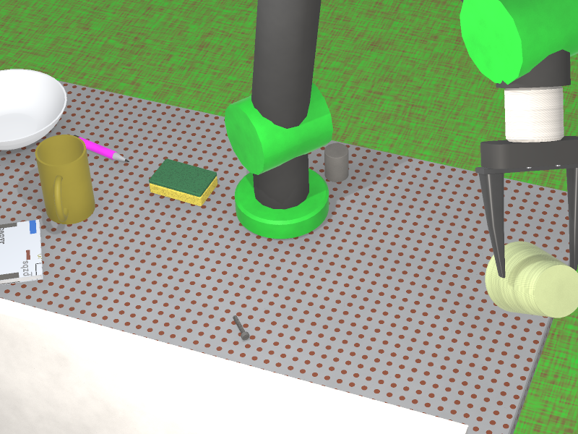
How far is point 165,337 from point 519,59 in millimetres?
676

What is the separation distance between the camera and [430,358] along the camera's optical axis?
1.868m

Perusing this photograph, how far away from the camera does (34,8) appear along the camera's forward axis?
3.713 metres

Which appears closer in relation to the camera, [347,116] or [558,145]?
[558,145]

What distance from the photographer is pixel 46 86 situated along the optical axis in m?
2.282

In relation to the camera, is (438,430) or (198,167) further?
(198,167)

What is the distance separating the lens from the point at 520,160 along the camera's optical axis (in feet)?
4.968

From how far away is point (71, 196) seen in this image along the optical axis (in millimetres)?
2055

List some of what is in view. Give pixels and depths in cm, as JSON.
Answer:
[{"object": "cup", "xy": [532, 282], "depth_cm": 151.4}, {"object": "bolt", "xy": [243, 333], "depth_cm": 189.8}]

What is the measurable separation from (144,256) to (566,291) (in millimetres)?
718

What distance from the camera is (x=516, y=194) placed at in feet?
6.914

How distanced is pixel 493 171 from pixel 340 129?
5.837 feet

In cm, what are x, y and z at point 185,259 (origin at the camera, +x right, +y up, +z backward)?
(-14.7, -6.0, -202.5)

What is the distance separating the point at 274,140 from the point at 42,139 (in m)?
0.478

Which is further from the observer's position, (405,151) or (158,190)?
(405,151)

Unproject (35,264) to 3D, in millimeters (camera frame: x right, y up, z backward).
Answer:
(-357, -67, -2013)

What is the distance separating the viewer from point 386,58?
11.477ft

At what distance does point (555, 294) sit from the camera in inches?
59.64
